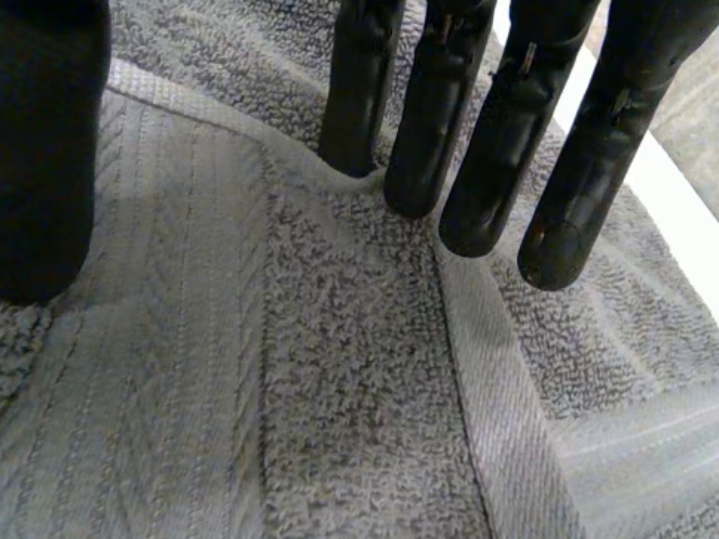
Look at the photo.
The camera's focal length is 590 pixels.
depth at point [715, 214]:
48.1 centimetres
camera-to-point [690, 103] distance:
50.3 centimetres
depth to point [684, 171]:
50.2 centimetres
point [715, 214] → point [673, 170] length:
5.0 centimetres
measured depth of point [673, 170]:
49.2 centimetres
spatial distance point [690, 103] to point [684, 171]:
5.9 centimetres
